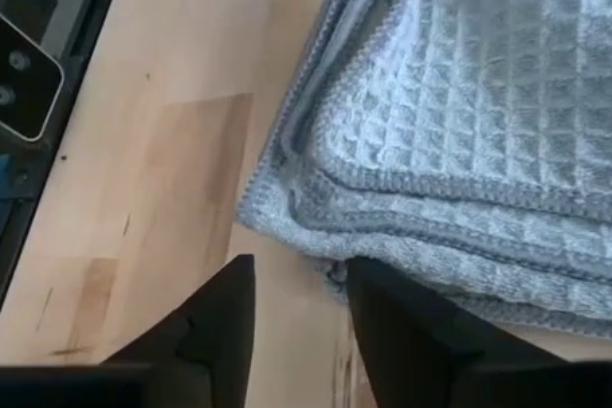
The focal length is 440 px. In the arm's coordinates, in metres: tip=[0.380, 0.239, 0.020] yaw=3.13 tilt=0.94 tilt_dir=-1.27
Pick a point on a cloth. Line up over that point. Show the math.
Cloth: pixel (474, 160)
Where the gripper would land: (334, 297)
Offset right in the picture ≈ 0.043 m
Offset up in the picture ≈ 0.020 m
Picture right, in the arm's axes = (cos(yaw), sin(yaw)) = (cos(3.13), sin(3.13)) = (-1.000, 0.012)
Picture up, in the arm's axes = (-sin(yaw), cos(yaw)) = (-0.012, -1.000)
Move = offset right × picture right + offset up × picture up = 0.043 × (-1.000, 0.012) + 0.020 × (-0.012, -1.000) = (-0.043, -0.019) m
Goal = tip + move = (0.380, 0.239) + (-0.043, -0.019) = (0.337, 0.220) m
Length of the move = √((-0.043)² + (-0.019)²) = 0.047 m
Lined up before the move (within 0.02 m)? 0.047 ≥ 0.02, so no
